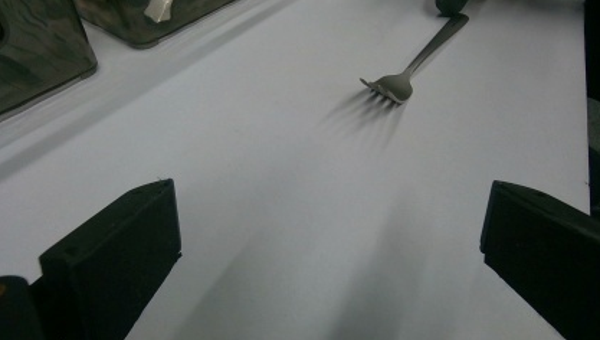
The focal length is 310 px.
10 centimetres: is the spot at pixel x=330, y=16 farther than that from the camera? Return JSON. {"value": true}
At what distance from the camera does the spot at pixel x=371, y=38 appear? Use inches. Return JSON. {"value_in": 9.3}
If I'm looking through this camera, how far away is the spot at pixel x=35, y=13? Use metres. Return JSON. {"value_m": 0.138}
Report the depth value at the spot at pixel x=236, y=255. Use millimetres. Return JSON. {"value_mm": 123}
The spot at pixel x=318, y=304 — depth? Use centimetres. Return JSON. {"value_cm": 11.5}
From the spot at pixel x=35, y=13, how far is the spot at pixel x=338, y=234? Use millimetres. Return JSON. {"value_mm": 165}
